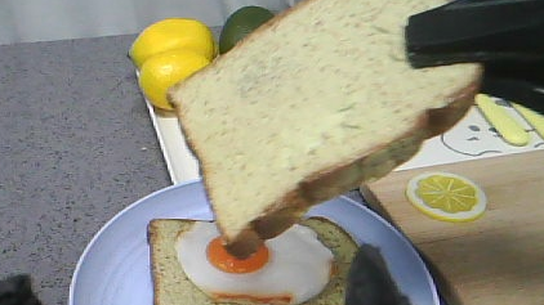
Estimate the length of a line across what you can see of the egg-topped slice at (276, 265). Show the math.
Physical size ≈ 9.6 cm
Endpoints: (180, 262), (332, 267)
Apparent size = sqrt((332 - 180)^2 + (267 - 262)^2) = 152 px
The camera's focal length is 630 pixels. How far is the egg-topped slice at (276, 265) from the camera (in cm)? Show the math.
Distance = focal length * physical size / apparent size = 630 * 9.6 / 152 = 39.8 cm
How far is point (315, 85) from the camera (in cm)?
29.4
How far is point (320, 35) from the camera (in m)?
0.310
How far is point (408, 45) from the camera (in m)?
0.279
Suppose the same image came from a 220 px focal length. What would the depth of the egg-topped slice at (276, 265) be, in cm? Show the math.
Distance = focal length * physical size / apparent size = 220 * 9.6 / 152 = 13.9 cm
